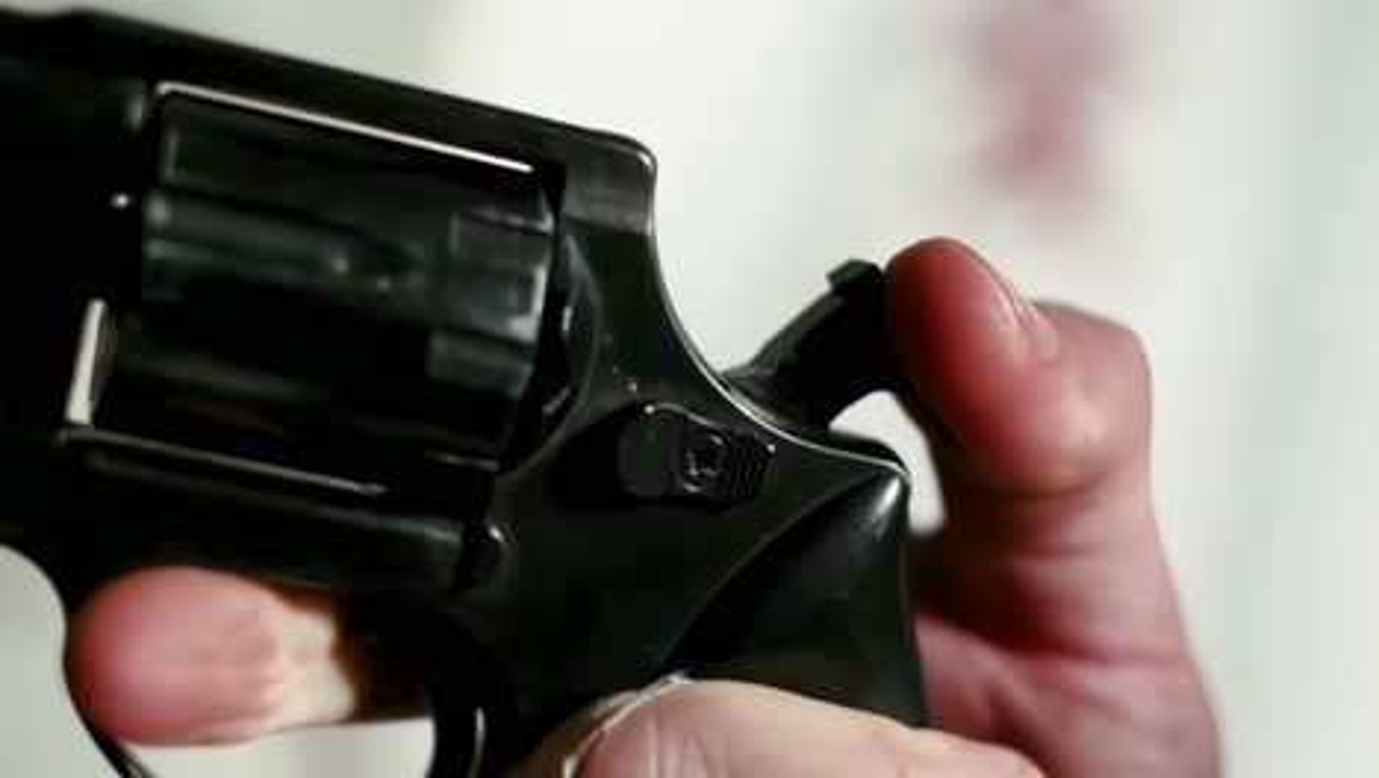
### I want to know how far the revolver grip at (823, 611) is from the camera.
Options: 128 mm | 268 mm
268 mm

